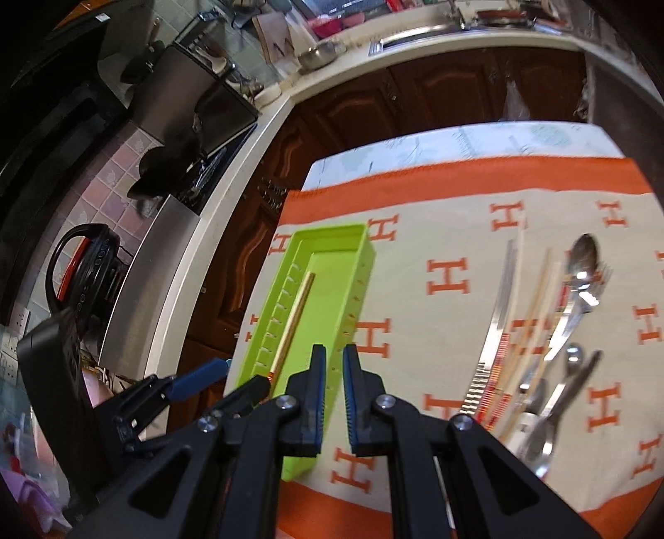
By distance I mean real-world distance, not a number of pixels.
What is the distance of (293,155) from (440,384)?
741 mm

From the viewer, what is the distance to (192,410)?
36.5cm

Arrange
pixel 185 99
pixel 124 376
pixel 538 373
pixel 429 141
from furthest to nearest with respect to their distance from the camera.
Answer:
pixel 185 99
pixel 429 141
pixel 124 376
pixel 538 373

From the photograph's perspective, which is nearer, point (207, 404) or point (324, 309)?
point (324, 309)

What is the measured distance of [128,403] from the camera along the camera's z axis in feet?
0.404

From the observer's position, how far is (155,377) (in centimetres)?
16.7

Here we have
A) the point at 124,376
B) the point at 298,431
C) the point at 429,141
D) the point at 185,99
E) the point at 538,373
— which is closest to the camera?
the point at 298,431

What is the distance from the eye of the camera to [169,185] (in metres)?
0.600

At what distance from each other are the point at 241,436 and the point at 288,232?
0.391 metres

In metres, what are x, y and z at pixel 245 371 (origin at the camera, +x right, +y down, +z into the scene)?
(-0.107, 0.105, 0.286)

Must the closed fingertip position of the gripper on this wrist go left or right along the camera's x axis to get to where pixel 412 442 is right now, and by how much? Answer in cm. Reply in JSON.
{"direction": "right", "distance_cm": 2.1}

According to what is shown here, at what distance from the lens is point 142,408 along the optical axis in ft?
0.422

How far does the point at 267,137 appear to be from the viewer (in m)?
0.581

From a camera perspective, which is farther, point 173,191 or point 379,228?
point 173,191

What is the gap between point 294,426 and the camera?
0.230 feet

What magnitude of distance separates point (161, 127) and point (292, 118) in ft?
1.755

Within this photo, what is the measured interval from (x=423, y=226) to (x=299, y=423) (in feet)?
0.954

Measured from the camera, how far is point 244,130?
2.278 ft

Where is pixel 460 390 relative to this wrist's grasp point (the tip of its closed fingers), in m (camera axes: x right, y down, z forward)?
(0.118, 0.061, 0.072)

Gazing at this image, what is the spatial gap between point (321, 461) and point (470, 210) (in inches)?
13.63

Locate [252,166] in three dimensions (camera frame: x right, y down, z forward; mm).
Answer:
(-190, -280, 530)

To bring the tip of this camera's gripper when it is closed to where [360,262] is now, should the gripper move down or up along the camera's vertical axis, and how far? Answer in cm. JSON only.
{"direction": "up", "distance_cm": 6.2}

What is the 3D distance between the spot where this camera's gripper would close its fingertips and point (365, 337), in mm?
154

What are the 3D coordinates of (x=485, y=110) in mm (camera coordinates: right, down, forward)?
(517, -595, 593)

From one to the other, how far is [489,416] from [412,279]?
0.561ft

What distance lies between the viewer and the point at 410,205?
0.331m

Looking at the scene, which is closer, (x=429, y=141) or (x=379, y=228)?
(x=379, y=228)
